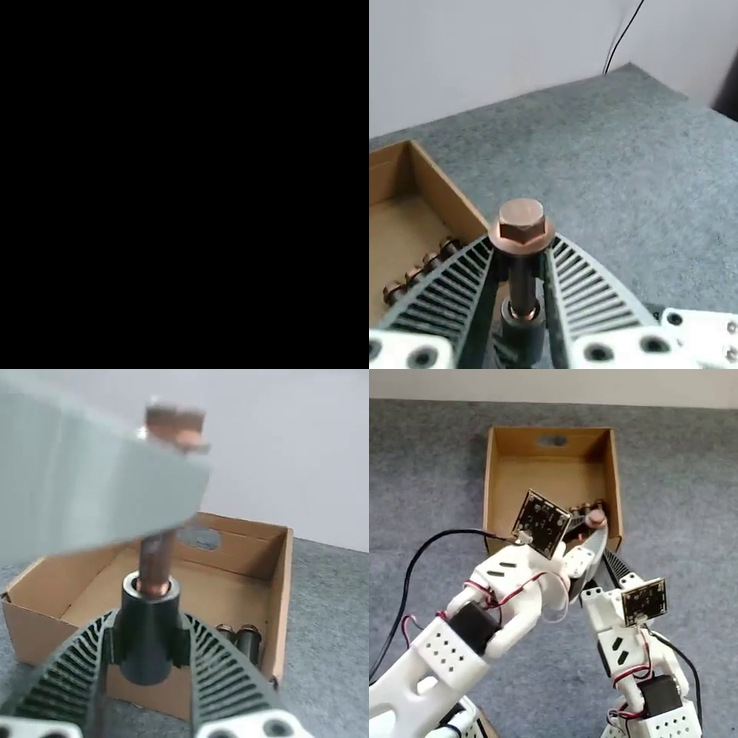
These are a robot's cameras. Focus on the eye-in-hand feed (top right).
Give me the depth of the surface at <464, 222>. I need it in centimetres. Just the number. 28.9
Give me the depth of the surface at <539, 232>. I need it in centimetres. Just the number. 11.2
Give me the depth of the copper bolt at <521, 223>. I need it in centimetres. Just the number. 10.9
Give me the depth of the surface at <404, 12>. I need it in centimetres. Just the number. 36.8
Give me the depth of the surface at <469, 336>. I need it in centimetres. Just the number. 8.1
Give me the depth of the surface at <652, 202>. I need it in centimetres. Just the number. 39.9
